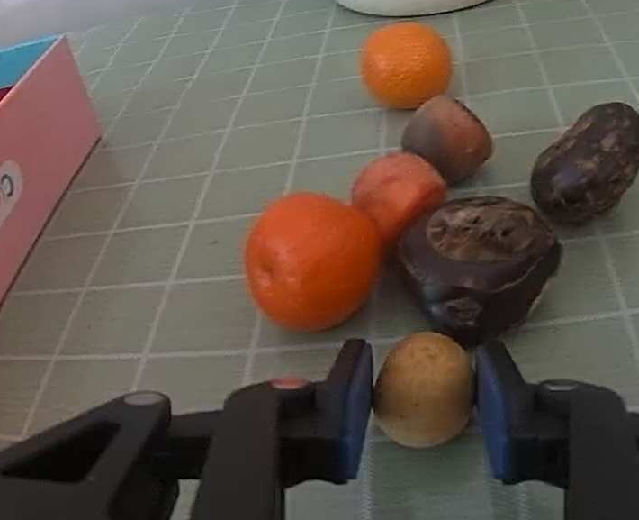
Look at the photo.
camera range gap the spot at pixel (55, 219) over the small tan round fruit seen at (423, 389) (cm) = 15
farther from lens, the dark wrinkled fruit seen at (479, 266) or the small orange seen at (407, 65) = small orange
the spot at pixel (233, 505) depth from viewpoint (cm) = 7
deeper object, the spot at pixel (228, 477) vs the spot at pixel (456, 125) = spot at pixel (456, 125)
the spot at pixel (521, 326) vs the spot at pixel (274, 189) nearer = spot at pixel (521, 326)
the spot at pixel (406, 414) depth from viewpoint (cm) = 13
